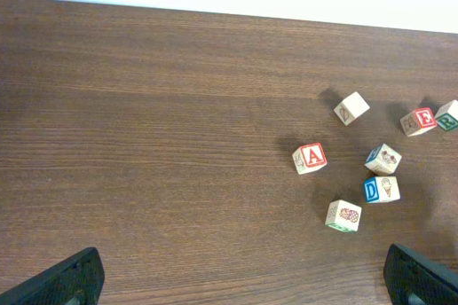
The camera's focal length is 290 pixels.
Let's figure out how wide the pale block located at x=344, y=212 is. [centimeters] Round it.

Roughly 4 cm.

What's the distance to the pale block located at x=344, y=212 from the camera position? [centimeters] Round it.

It's roughly 35 cm from the lens.

